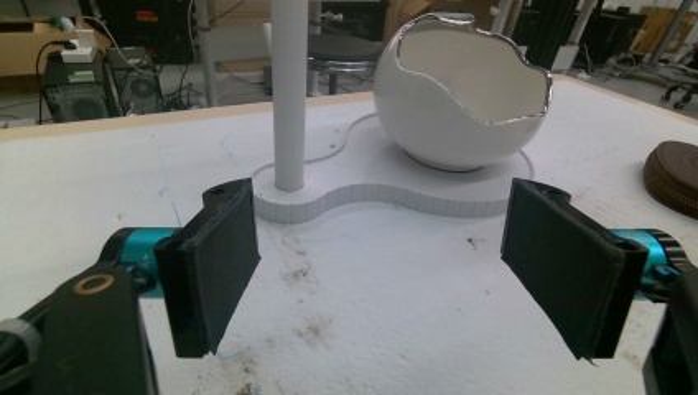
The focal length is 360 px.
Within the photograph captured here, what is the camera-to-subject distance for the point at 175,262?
2.64 inches

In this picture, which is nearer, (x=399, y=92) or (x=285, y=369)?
(x=285, y=369)

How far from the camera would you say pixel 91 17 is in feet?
6.521

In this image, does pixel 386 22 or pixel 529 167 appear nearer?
pixel 529 167

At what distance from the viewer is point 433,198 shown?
258mm

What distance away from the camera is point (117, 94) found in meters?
1.318

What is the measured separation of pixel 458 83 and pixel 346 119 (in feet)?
0.398

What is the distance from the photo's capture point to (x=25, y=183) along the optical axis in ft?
0.794

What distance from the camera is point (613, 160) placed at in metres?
0.388

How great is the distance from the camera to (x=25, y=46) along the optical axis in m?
1.623

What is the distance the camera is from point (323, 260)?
0.211 metres

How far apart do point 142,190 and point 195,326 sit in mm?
214

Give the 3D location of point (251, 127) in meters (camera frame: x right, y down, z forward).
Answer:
(-0.094, -0.067, 0.345)

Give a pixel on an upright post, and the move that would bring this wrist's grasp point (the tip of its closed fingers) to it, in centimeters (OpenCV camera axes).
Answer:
(288, 91), offset (-4.5, -6.9, 9.8)

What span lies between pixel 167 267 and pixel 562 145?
1.459 ft

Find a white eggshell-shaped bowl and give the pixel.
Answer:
(461, 99)

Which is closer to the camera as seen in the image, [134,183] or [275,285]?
[275,285]

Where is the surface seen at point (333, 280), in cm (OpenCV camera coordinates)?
(-0.8, 4.7, 20.0)

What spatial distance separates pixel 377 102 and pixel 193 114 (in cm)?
20.7
